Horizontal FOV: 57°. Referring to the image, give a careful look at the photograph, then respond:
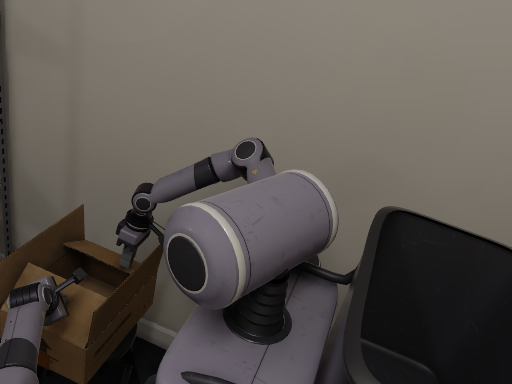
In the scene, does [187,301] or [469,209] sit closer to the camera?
[469,209]

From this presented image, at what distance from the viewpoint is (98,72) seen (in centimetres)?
142.4

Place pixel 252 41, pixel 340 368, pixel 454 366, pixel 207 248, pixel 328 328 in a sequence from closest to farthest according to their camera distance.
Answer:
pixel 340 368, pixel 207 248, pixel 328 328, pixel 454 366, pixel 252 41

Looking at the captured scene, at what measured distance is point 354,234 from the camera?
137.3 centimetres

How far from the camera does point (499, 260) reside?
2.332 ft

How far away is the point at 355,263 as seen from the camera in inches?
55.64

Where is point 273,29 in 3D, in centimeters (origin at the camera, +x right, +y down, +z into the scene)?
(4.4, -41.2, 119.9)

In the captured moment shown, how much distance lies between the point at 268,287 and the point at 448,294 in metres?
0.32

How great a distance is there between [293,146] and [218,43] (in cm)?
34.3

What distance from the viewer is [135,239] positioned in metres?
1.18

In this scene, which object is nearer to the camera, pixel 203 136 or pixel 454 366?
pixel 454 366

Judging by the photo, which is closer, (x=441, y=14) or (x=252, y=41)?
(x=441, y=14)

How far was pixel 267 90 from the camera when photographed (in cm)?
127.3

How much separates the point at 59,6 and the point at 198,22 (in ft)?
1.45

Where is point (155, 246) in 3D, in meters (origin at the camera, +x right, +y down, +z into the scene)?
(-0.350, 0.190, 1.650)

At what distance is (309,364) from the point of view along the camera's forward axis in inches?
24.77

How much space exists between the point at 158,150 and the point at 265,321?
36.90 inches

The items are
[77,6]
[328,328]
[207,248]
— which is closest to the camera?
[207,248]

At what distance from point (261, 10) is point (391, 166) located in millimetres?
523

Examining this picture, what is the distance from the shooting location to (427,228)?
2.398 ft

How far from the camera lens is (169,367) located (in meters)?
0.58

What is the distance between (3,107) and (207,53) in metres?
0.77

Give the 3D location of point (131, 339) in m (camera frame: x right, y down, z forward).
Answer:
(-0.342, 0.406, 1.302)
